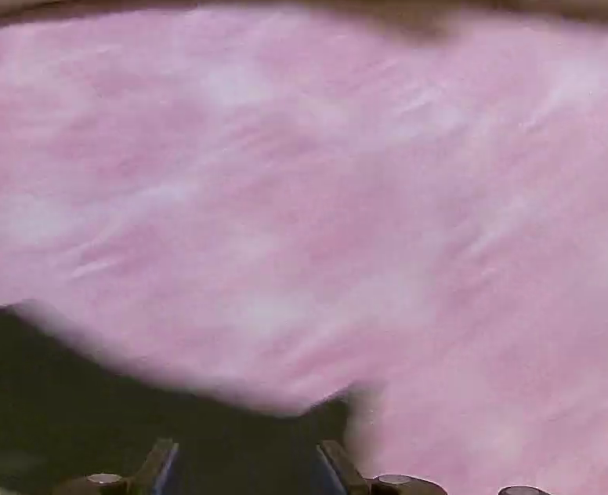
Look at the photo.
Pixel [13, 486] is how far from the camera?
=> 231 millimeters
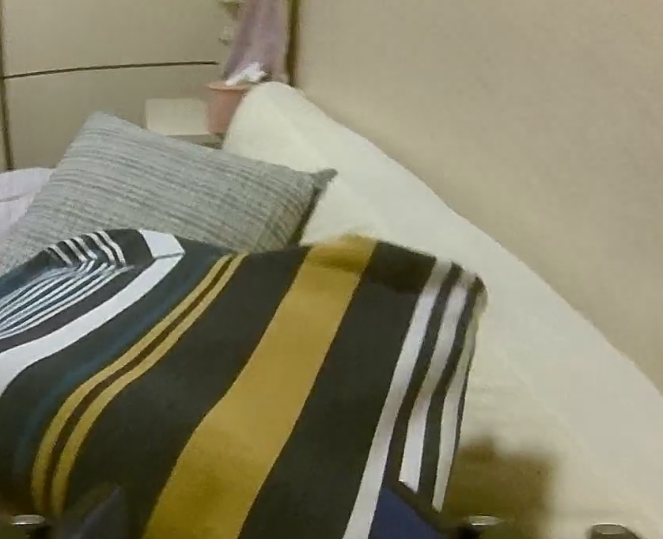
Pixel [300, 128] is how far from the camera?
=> 1049 millimeters
